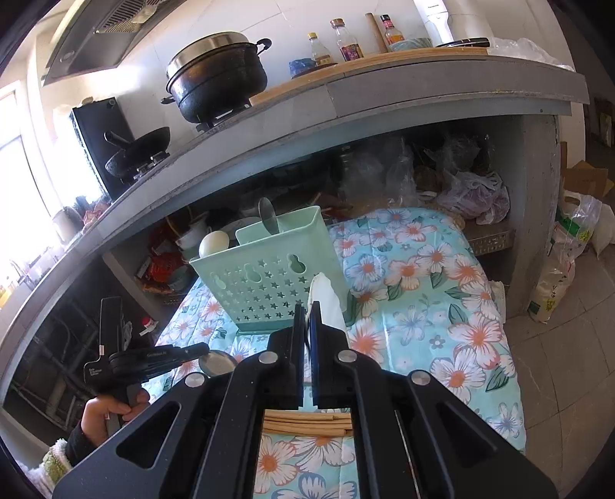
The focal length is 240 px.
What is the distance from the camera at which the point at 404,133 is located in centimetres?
51.4

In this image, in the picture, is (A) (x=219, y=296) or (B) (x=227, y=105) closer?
(A) (x=219, y=296)

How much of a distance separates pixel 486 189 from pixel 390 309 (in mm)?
452

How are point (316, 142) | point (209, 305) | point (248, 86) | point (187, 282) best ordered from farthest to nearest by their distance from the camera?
point (187, 282), point (248, 86), point (209, 305), point (316, 142)

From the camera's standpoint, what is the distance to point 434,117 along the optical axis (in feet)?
0.990

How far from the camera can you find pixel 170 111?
83.4cm

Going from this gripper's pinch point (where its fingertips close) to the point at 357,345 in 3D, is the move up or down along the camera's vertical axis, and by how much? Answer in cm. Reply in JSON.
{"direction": "down", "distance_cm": 6.8}

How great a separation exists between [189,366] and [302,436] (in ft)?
0.736

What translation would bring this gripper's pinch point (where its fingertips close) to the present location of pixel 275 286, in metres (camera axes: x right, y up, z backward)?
(-0.036, -0.003, -0.150)

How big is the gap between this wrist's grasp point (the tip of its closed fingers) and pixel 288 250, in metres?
0.124

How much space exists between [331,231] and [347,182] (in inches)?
7.06

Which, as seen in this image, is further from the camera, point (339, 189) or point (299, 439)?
point (339, 189)

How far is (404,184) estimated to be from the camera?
525 mm

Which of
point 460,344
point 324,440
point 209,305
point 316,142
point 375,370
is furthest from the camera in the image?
point 209,305

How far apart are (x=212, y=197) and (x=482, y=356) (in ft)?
3.830

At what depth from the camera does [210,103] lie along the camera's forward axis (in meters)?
0.472

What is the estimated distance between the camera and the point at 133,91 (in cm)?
75.8

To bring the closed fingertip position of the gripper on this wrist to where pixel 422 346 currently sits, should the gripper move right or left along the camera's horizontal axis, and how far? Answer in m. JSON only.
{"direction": "right", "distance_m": 0.128}

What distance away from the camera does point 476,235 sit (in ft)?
1.531

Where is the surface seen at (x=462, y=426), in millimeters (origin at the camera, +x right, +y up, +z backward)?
(43, -47, -40)

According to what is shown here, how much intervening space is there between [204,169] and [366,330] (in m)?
0.378

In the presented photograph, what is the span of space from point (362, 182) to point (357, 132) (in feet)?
0.736

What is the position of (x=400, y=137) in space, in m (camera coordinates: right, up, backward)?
(0.242, 0.294, -0.512)

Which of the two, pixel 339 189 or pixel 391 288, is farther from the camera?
pixel 339 189

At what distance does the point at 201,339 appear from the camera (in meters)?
0.355

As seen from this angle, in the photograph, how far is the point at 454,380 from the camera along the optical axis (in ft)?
0.577

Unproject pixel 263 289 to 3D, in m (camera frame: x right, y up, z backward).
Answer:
(-0.050, -0.044, -0.287)
